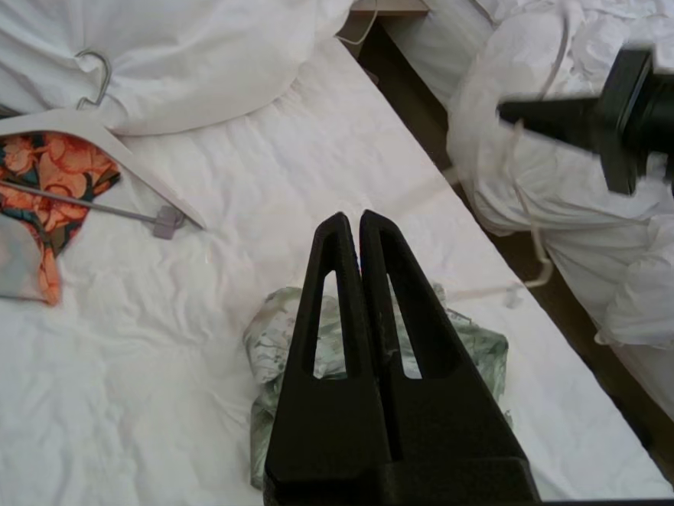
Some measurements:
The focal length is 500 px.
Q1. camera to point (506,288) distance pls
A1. Point (506,288) has a depth from the camera of 862mm.

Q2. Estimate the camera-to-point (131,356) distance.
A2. From the viewpoint of this photo, point (131,356) is 614mm away.

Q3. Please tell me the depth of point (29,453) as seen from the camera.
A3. The estimated depth of point (29,453) from the camera is 515mm.

